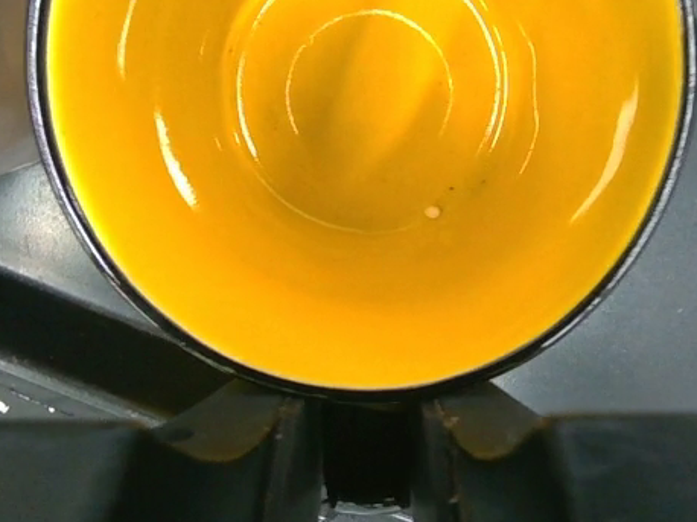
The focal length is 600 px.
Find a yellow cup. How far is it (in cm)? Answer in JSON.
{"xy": [362, 125], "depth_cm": 12.6}
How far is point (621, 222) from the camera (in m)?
0.085
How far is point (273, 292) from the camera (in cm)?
10.1
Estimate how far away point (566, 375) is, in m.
0.181
